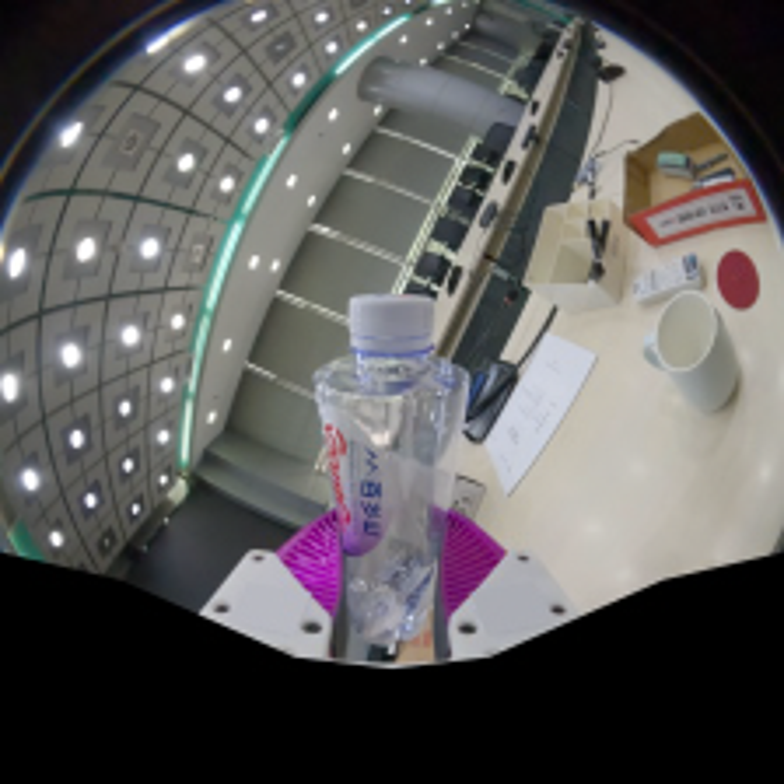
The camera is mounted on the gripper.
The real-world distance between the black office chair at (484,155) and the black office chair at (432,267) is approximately 2907 mm.
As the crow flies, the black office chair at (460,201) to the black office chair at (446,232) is 871 mm.
